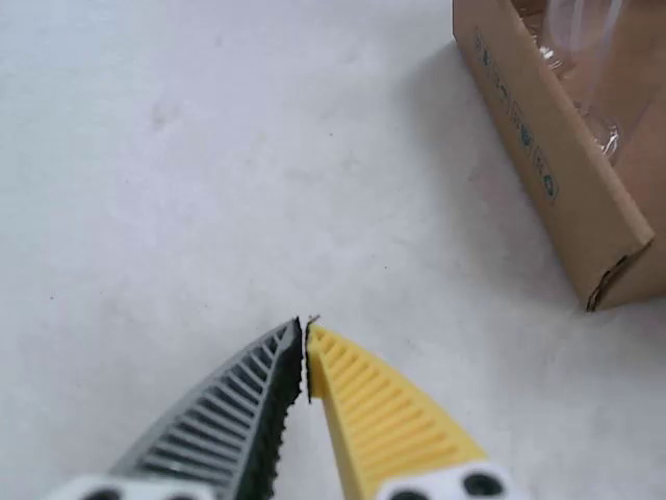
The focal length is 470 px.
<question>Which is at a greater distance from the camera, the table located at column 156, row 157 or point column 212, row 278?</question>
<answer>The table located at column 156, row 157</answer>
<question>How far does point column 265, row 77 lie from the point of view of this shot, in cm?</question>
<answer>About 25.3 cm</answer>
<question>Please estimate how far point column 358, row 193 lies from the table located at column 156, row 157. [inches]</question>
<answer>About 4.4 in</answer>
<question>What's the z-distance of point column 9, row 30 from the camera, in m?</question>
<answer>About 0.343 m</answer>
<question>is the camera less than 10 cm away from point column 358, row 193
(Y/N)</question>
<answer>N</answer>
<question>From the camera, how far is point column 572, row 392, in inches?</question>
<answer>About 6.0 in</answer>
